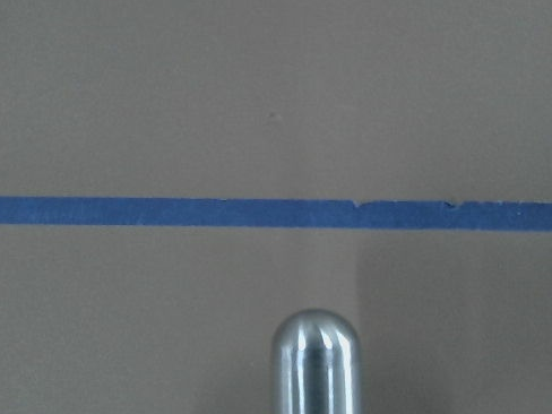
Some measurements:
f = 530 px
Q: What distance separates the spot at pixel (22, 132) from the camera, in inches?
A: In this image, the depth of the spot at pixel (22, 132) is roughly 7.5 in.
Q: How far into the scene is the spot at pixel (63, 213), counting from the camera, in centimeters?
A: From the viewpoint of this photo, the spot at pixel (63, 213) is 18.9 cm away.
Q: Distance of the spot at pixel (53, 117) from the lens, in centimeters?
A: The spot at pixel (53, 117) lies at roughly 19.0 cm from the camera.
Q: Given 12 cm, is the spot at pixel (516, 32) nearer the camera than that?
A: No.
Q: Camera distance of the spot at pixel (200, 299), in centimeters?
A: The spot at pixel (200, 299) appears at a camera distance of 18.5 cm.
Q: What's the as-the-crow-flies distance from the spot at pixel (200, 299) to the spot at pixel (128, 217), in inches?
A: Taking depth into account, the spot at pixel (200, 299) and the spot at pixel (128, 217) are 1.5 in apart.
